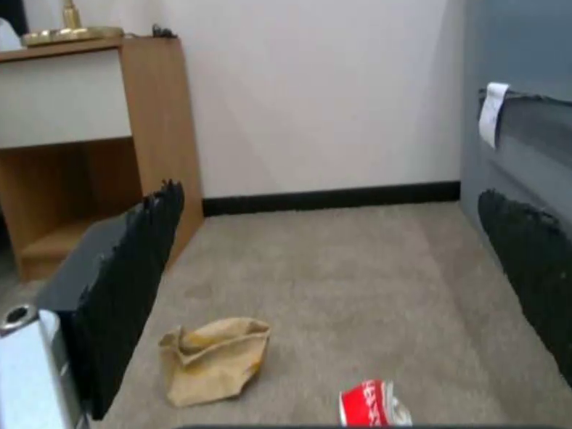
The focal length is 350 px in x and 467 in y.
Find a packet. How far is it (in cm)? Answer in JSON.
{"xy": [372, 402], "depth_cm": 49.6}
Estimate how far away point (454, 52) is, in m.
1.006
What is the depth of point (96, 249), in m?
0.085
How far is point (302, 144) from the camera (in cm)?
112.1
